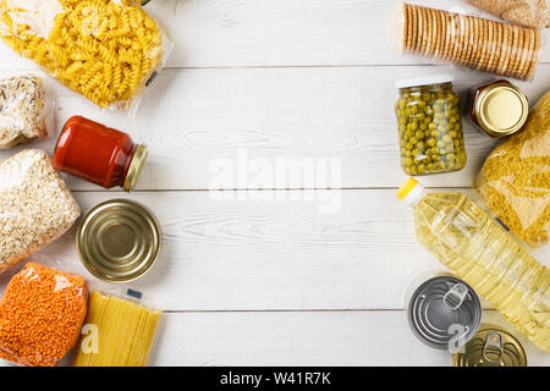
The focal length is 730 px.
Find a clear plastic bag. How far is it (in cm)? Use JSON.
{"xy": [116, 331], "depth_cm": 90.2}
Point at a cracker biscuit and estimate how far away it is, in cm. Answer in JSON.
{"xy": [504, 50], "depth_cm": 88.5}
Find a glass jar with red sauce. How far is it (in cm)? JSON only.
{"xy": [99, 154], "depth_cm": 86.0}
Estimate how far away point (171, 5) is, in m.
0.919
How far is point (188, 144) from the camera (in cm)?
92.9
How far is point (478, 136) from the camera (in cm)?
93.4
